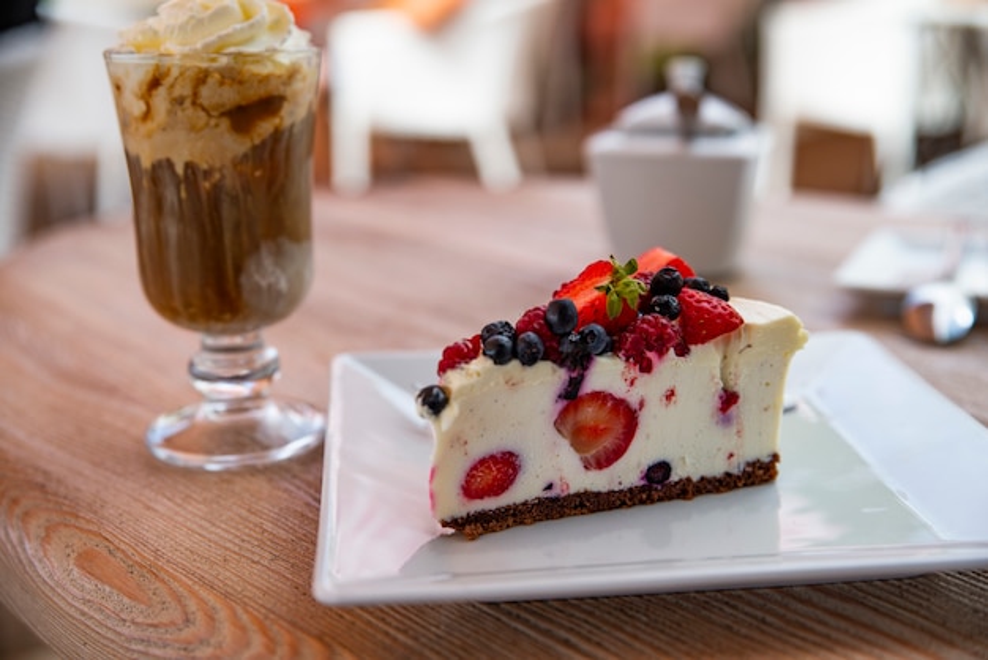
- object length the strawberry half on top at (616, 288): 1.4 inches
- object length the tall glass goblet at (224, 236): 5.4 inches
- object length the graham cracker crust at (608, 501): 4.0 inches
